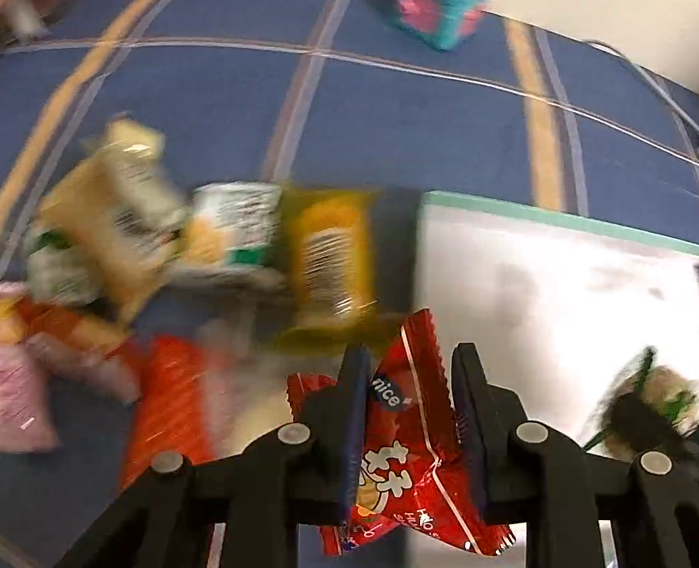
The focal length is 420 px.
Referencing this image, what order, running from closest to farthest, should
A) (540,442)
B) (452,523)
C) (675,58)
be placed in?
(540,442) → (452,523) → (675,58)

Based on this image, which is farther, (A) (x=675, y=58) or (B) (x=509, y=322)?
(A) (x=675, y=58)

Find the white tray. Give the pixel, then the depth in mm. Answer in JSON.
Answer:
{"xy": [570, 285], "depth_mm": 265}

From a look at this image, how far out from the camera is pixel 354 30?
0.349 meters

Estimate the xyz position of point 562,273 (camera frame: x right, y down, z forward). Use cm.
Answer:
(15.1, -0.6, 26.8)

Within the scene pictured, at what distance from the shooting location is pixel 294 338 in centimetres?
21.3

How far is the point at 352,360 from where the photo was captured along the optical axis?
0.109 m

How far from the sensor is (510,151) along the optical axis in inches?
12.07

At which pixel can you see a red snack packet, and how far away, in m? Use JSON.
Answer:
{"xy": [408, 453], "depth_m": 0.104}

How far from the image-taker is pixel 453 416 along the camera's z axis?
0.105 meters

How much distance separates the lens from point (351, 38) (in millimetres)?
343

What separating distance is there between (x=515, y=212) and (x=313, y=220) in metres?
0.135

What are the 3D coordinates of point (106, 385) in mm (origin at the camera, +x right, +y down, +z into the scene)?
(-135, 57, 196)

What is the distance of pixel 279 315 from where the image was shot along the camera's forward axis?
9.65 inches

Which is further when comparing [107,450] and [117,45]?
[117,45]

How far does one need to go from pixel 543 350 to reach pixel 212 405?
20.5cm

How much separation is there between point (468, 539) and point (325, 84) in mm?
324

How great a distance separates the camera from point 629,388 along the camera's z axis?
0.140 meters

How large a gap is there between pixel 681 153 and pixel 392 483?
0.486 m
